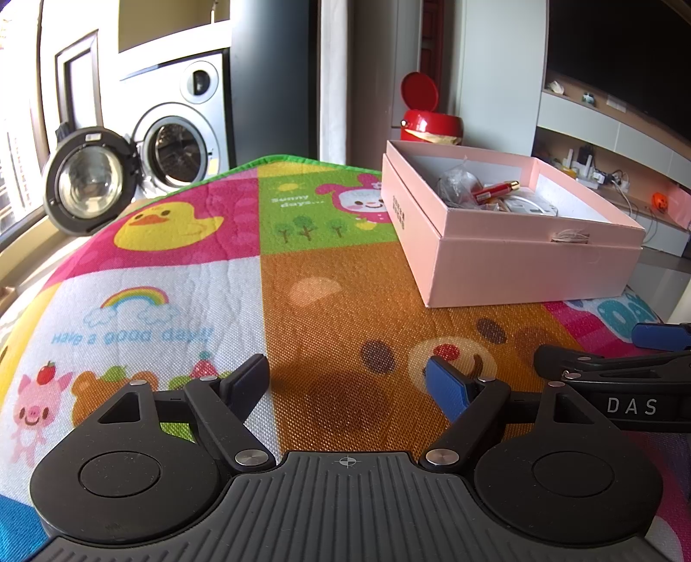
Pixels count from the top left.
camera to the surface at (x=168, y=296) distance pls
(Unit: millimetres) 205 mm
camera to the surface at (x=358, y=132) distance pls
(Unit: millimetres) 1312 mm
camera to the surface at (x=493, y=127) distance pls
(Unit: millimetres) 1382 mm
